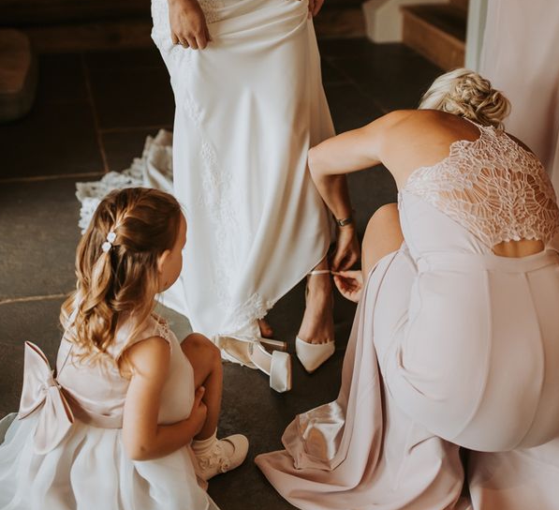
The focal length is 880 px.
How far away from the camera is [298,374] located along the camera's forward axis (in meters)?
2.34

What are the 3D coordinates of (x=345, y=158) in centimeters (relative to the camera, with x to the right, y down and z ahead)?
(15, -22, 203)

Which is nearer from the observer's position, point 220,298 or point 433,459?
point 433,459

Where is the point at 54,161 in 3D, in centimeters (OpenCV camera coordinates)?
(-94, -39, 369)

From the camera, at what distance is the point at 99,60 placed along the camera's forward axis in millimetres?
5042

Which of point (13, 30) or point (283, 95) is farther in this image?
point (13, 30)

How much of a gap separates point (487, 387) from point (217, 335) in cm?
97

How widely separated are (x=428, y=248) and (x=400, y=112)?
1.11ft

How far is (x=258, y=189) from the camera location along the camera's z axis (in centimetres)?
233

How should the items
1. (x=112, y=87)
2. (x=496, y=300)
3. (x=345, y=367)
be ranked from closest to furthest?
(x=496, y=300)
(x=345, y=367)
(x=112, y=87)

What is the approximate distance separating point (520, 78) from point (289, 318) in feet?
3.31

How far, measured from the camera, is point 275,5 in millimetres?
2196

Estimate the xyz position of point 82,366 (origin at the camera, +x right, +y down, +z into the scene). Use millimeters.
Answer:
(-378, 214, 1703)

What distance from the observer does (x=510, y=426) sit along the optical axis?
5.40ft

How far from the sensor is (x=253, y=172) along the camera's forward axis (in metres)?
2.31

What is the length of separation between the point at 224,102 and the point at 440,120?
67cm

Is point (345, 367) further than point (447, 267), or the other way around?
point (345, 367)

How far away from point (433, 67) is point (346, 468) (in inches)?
136

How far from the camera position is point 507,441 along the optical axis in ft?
5.51

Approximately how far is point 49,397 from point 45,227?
151cm

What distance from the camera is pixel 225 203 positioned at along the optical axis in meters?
2.35

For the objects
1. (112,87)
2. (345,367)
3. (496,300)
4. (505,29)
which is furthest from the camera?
(112,87)

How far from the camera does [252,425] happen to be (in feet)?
7.02
